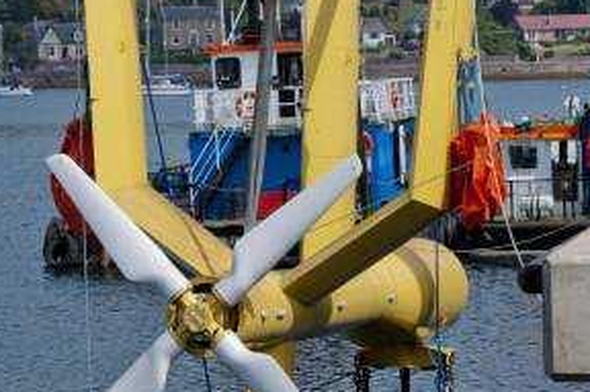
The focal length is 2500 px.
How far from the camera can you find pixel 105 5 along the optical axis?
29042mm

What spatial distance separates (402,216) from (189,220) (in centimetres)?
258

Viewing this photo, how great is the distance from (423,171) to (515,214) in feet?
145

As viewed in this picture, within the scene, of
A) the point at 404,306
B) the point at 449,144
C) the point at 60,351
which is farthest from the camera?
the point at 60,351

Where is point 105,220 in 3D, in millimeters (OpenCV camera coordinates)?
(-2040, 264, 26866)

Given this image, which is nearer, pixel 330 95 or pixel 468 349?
pixel 330 95

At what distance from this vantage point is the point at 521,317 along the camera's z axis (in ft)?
202

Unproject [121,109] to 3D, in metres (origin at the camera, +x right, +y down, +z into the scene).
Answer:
(-2.03, -1.01, 29.26)

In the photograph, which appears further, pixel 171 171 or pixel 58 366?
pixel 171 171

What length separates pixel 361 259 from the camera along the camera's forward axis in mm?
28553

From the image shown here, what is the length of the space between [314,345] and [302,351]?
3.84 ft

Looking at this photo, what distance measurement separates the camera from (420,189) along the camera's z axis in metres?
28.3

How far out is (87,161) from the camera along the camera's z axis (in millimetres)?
32650

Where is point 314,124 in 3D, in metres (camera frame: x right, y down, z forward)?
(0.27, -0.99, 34.63)

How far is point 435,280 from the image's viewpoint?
1361 inches

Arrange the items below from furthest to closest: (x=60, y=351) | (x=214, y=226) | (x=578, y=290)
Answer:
(x=214, y=226) → (x=60, y=351) → (x=578, y=290)

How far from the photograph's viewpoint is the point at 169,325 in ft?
86.0

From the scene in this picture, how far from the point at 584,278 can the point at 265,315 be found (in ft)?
20.5

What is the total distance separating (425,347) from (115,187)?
8.44 meters

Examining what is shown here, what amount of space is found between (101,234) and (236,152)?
153ft

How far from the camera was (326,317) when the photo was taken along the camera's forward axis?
3014cm

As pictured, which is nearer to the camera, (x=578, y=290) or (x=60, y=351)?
(x=578, y=290)

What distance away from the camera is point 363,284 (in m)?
32.4
